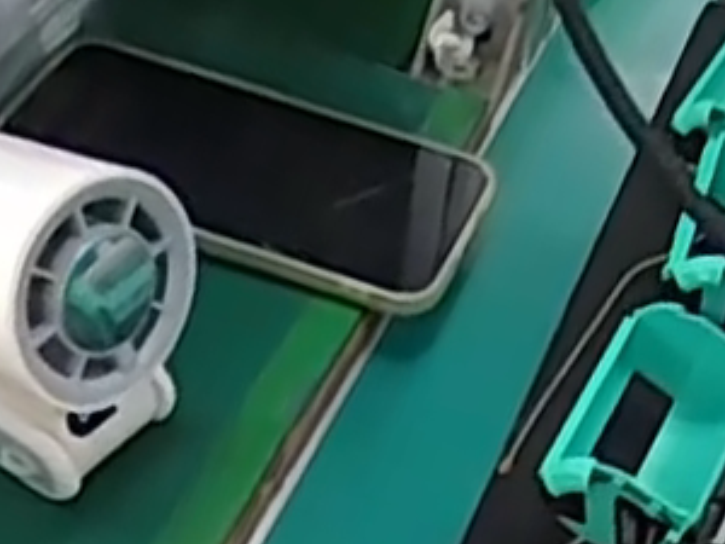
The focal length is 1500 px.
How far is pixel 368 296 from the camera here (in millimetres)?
477

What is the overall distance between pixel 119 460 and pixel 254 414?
0.138ft

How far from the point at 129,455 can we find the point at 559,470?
12.4cm

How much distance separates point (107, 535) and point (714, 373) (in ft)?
0.594

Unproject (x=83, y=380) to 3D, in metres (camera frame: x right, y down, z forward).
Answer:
(-0.069, 0.028, 0.383)

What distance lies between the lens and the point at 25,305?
369 mm

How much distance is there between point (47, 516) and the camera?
0.418 metres

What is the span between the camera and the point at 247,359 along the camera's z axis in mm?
465

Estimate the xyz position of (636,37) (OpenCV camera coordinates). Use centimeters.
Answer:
(11.5, -9.8, 63.4)

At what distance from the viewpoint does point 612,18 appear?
642 mm

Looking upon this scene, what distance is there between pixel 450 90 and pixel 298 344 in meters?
0.148

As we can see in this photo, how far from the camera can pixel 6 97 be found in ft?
1.802

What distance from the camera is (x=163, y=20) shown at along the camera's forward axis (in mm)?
602

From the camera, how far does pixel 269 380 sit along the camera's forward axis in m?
0.461

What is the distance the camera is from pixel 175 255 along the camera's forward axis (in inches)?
15.68

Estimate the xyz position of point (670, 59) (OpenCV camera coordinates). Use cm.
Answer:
(13.0, -8.9, 63.5)
